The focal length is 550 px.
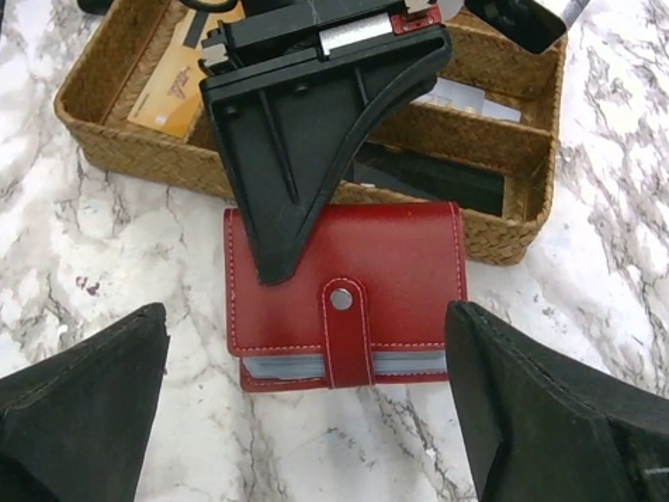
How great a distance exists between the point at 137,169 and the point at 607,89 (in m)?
0.41

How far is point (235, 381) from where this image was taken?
37.1 centimetres

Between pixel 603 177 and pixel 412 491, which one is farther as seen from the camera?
pixel 603 177

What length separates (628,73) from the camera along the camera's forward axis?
503 millimetres

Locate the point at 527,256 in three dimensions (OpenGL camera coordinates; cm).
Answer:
(14.7, -0.4, -42.0)

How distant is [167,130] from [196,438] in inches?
9.55

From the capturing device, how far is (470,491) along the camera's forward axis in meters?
0.35

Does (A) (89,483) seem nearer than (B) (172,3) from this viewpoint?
Yes

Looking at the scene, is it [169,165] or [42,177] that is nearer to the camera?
[169,165]

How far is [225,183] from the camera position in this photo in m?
0.40

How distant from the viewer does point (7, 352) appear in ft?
1.22

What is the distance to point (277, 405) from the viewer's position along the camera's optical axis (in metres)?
0.36

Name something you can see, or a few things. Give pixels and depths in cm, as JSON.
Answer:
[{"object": "holder", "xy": [346, 291], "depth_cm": 23.4}]

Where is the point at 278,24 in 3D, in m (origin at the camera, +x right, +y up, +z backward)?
(-0.021, 0.086, -0.208)

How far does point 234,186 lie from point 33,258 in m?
0.25

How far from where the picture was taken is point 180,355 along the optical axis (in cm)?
37.6

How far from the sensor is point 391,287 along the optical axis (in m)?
0.23

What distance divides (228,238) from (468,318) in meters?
0.14
